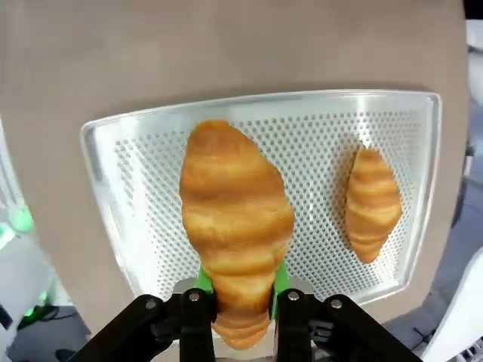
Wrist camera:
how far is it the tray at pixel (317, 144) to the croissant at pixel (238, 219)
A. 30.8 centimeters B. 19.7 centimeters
B
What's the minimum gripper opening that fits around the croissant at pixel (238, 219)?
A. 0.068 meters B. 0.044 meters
B
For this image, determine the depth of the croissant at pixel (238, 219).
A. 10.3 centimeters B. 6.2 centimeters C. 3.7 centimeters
A
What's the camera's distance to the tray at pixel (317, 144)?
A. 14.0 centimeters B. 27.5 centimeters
B
